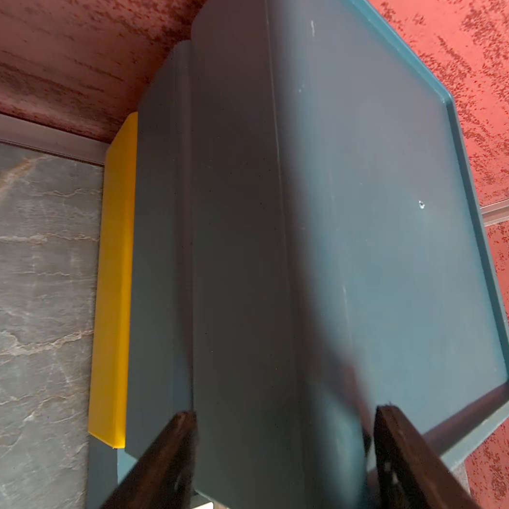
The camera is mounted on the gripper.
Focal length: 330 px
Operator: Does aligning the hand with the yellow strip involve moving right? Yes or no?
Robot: no
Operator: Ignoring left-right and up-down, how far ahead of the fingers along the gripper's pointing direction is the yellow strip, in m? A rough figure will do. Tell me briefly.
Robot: Roughly 0.12 m.
